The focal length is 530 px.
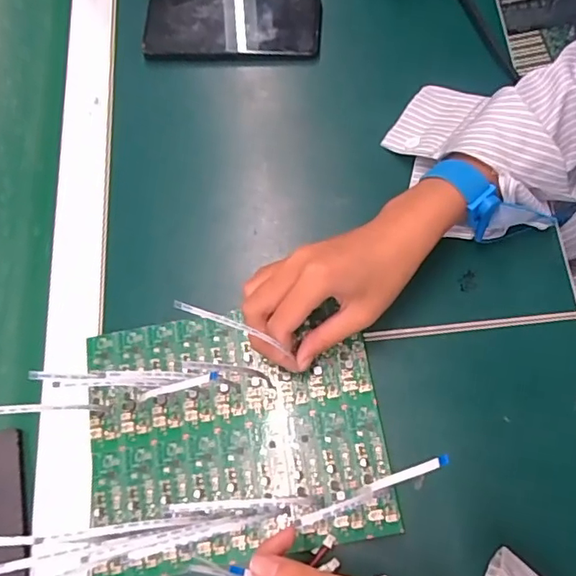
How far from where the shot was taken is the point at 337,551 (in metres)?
0.329

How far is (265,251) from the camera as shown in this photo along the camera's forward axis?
16.15 inches

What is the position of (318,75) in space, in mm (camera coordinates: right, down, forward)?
(27, -182, 463)

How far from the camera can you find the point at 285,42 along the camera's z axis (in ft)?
1.534

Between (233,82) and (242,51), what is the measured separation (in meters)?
0.031

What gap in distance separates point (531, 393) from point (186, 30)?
16.11 inches

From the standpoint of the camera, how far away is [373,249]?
34.0cm

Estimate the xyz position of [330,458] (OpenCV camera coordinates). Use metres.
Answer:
(0.029, 0.115, 0.350)

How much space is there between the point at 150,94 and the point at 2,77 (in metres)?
0.136

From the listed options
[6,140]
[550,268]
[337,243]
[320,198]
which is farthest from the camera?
[6,140]

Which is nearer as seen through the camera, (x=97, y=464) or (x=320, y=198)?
(x=97, y=464)

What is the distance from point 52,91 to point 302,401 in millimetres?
361

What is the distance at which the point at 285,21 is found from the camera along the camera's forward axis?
0.472 m

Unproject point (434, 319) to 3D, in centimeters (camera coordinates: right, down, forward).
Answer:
(10.7, 2.4, 37.8)

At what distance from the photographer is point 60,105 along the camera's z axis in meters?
0.497

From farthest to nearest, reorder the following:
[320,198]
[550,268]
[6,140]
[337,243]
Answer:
[6,140] → [320,198] → [550,268] → [337,243]

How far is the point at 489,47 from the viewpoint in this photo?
0.436 meters

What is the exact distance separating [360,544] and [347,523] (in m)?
0.015

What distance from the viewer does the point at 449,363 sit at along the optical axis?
0.368 metres

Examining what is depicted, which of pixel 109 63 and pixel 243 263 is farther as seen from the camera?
pixel 109 63

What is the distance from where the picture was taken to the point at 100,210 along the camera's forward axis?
1.463ft

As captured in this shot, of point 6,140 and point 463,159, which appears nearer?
point 463,159

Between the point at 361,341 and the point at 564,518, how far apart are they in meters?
0.170
